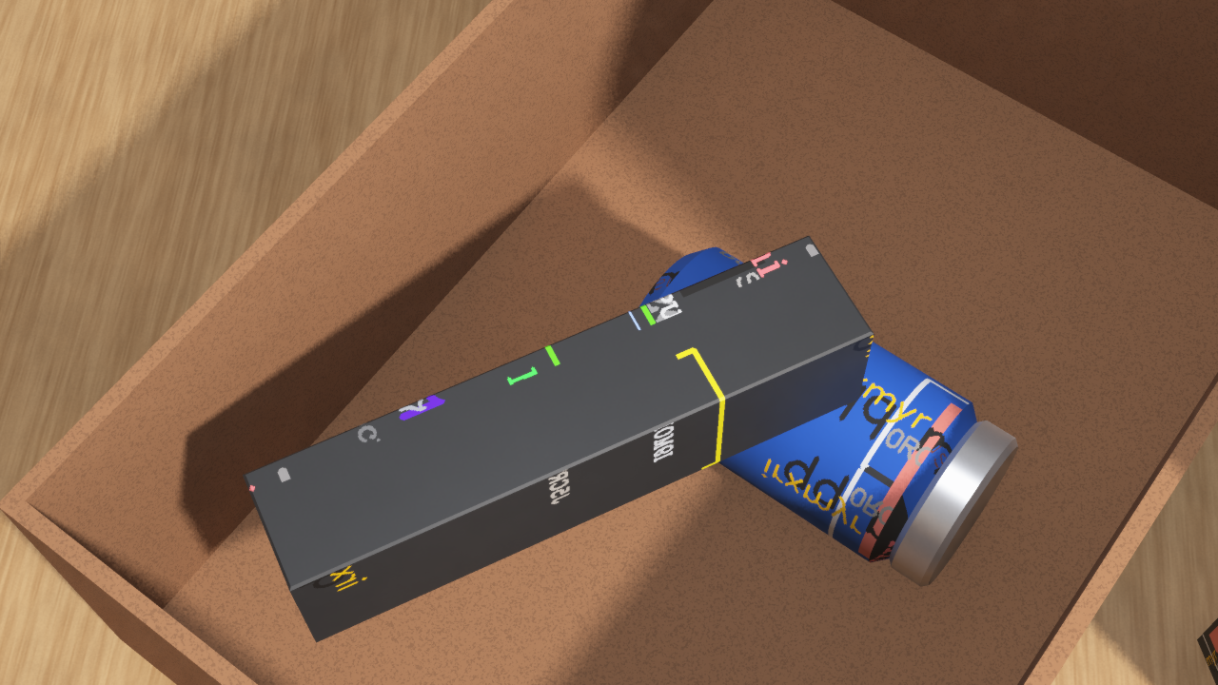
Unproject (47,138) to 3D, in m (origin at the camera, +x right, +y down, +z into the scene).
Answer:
(-0.227, -0.083, 0.659)

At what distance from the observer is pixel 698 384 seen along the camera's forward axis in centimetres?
47.7

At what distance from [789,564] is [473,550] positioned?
0.132 meters

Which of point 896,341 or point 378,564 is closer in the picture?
point 378,564

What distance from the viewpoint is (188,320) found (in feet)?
1.572

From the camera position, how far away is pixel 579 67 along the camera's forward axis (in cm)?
60.5

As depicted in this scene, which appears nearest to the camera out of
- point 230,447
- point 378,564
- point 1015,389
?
point 378,564

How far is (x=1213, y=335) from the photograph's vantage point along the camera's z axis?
60.1cm

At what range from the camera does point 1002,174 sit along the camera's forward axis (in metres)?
0.636

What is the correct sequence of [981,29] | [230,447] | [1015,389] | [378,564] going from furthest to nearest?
1. [981,29]
2. [1015,389]
3. [230,447]
4. [378,564]

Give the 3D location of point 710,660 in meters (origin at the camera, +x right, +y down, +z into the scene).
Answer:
(0.034, 0.107, 0.547)

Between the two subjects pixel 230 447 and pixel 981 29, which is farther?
pixel 981 29

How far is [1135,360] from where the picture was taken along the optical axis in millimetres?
597

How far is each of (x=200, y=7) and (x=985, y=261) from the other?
342mm

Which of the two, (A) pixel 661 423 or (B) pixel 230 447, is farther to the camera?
(B) pixel 230 447

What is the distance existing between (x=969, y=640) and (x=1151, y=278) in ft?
0.535

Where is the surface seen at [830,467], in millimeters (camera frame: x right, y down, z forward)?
(71, 40, 521)

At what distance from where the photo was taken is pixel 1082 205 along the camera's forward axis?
629 mm

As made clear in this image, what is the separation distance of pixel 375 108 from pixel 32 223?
14.2cm

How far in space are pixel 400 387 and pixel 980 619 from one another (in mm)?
222

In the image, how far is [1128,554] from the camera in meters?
0.438

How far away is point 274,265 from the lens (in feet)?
1.632

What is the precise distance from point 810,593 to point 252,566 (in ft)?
0.634
